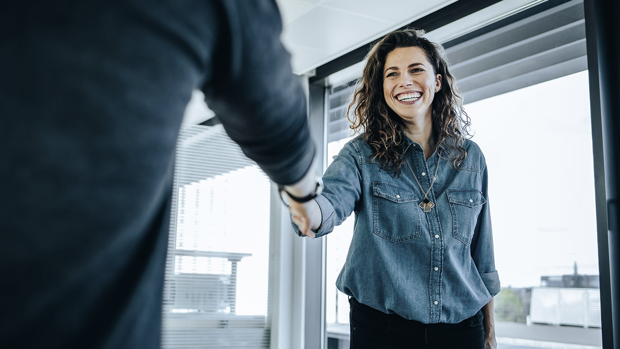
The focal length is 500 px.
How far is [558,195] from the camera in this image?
96.7 inches

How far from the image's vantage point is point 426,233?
5.46 ft

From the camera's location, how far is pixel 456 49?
3.10 m

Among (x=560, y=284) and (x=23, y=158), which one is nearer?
(x=23, y=158)

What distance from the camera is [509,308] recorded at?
260 centimetres

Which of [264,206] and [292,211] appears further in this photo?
[264,206]

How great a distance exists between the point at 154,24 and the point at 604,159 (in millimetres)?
2250

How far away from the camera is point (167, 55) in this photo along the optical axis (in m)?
0.35

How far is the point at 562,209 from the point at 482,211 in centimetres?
84

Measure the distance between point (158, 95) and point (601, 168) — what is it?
2258 mm

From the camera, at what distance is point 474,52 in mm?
3008

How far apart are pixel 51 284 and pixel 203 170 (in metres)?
3.57

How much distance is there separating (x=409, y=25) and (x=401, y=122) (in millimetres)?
1497

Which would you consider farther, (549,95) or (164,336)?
(549,95)

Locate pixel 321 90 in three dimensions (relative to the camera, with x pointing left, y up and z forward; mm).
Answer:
(-96, 681, 4078)

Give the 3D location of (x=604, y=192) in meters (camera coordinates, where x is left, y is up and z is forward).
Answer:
(-1.25, -0.07, 2.14)

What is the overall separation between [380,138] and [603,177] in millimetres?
1084

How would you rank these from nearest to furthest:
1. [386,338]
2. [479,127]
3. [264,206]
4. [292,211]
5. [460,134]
[292,211]
[386,338]
[460,134]
[479,127]
[264,206]

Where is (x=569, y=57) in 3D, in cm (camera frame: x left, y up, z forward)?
(-130, 58, 253)

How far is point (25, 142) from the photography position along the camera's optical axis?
31cm

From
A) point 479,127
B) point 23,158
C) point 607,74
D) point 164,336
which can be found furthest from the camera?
point 479,127

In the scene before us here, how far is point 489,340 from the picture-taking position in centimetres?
181

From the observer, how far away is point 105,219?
340 millimetres
